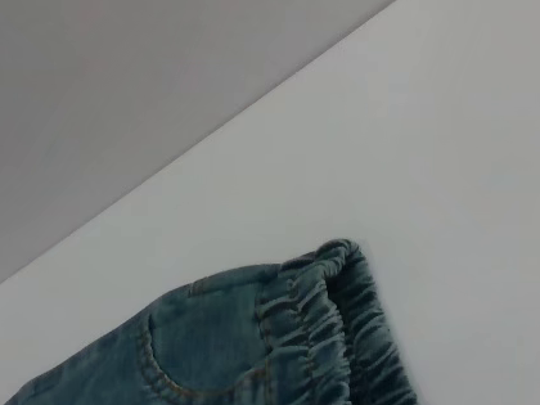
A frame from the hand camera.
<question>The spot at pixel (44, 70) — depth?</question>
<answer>It's 411 millimeters away.</answer>
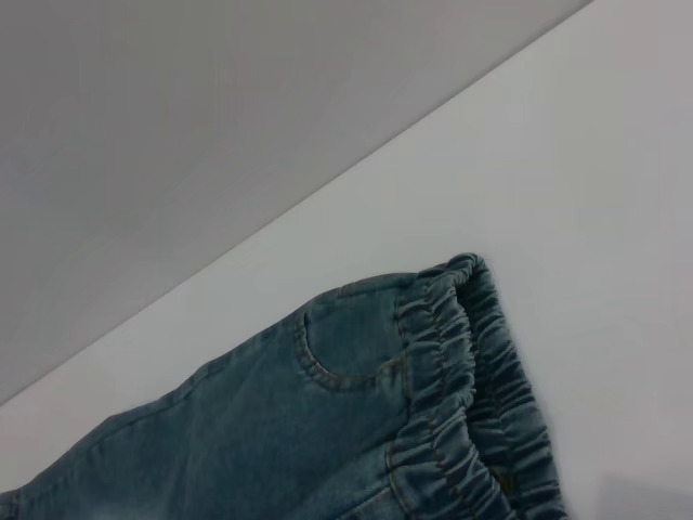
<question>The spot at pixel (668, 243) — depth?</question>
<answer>It's 297 millimeters away.</answer>
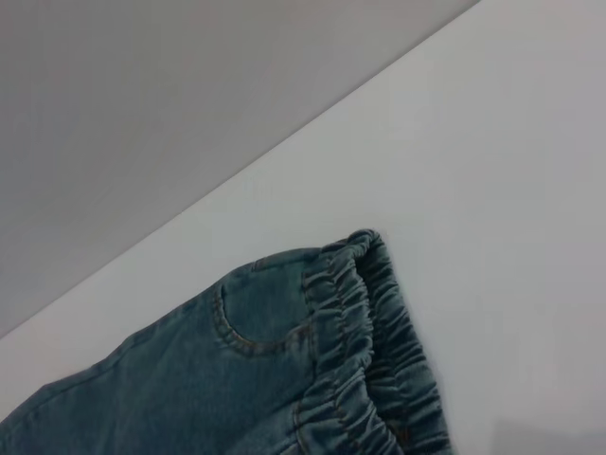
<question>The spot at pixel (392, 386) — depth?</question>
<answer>It's 294 millimeters away.</answer>
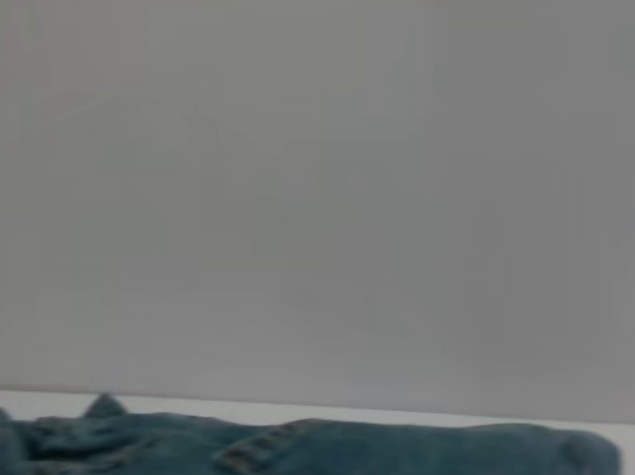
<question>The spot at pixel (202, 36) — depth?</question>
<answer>It's 461 millimeters away.</answer>
